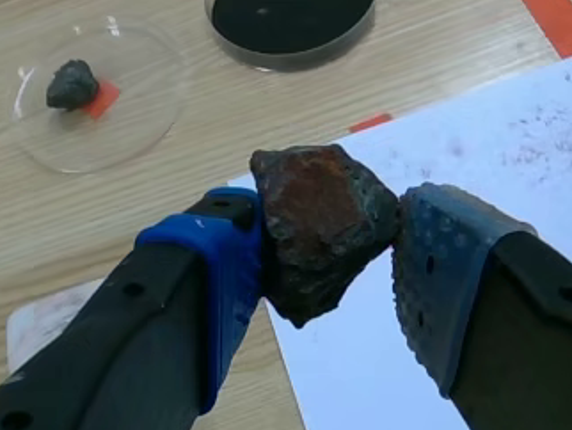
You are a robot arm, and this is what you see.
[request] What's the camera depth reading for the spot at pixel [47, 247]?
A) 0.198 m
B) 0.502 m
C) 0.315 m
[reply] C
[request] What's the depth of the spot at pixel [327, 112] in this frame?
A) 0.543 m
B) 0.899 m
C) 0.328 m
[reply] C
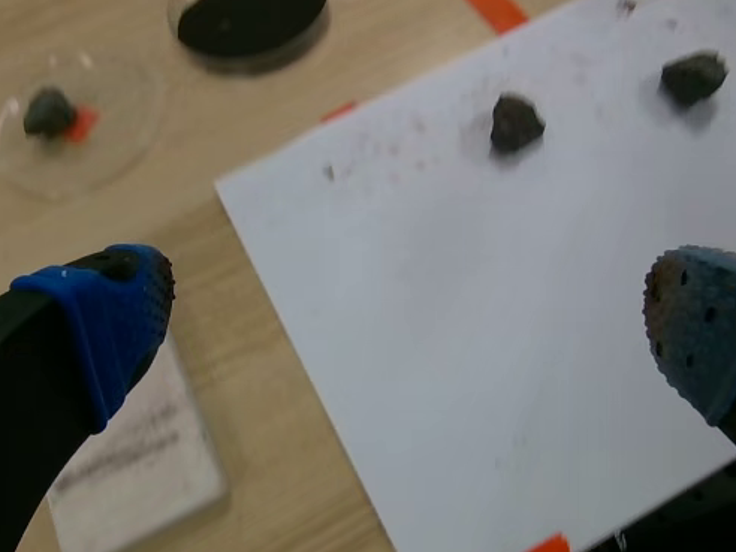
[request] What's the camera depth reading for the spot at pixel [136, 519]?
A) 0.316 m
B) 0.208 m
[reply] B
[request] What's the depth of the spot at pixel [460, 80] in this frame?
A) 0.292 m
B) 0.083 m
C) 0.155 m
[reply] A
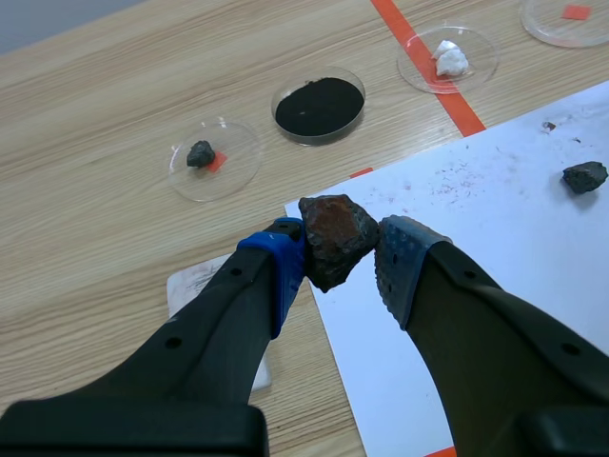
[request] What's the camera depth reading for the spot at pixel [41, 86]?
A) 0.457 m
B) 0.692 m
[reply] A
[request] What's the depth of the spot at pixel [501, 378] in this frame?
A) 0.013 m
B) 0.082 m
C) 0.024 m
D) 0.045 m
[reply] B
